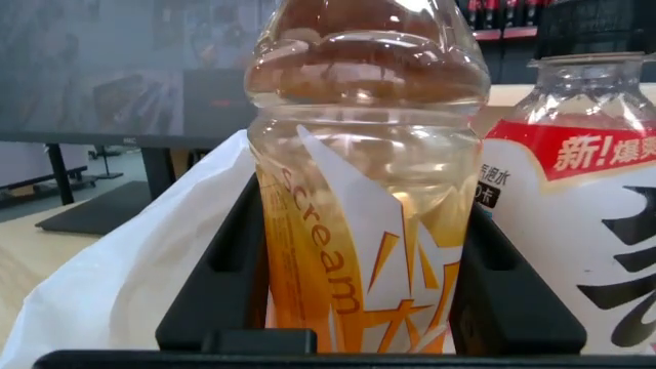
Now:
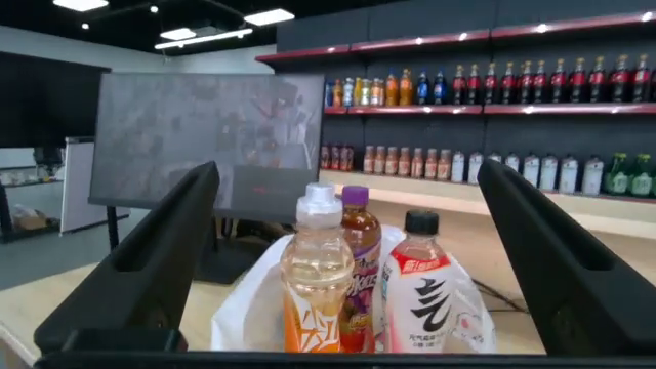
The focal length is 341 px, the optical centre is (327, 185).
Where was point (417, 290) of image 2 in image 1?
[612, 227]
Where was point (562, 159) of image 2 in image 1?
hidden
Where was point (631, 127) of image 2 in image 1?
out of view
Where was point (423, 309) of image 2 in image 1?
[626, 284]
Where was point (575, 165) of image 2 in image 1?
hidden
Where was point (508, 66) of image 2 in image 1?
out of view
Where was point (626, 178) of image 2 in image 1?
out of view
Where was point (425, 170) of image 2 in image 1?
hidden
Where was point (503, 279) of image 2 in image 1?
hidden
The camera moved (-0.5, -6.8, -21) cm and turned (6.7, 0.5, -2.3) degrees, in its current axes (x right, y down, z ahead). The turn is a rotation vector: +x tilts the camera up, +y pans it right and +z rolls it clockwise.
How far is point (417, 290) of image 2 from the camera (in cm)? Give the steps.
Match in image 1: (612, 227)
Lens distortion: small
With the camera's turn undone = (612, 227) rotated by (-6.7, -0.5, 2.3) degrees = (611, 279)
Parallax in x = 611 − 417 = 194 px
Pixels from centre = 611 − 327 = 284 px
Depth = (focal length × move right − pixels from centre × move ahead) ÷ parallax = (341 × (-0.5) − 284 × (-21)) ÷ 194 = (-170.5 − (-5964)) ÷ 194 = 5793.5 ÷ 194 = 29.9 cm
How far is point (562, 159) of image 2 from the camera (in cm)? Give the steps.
Match in image 1: hidden, so can't triangulate
Depth ≈ 179.4 cm
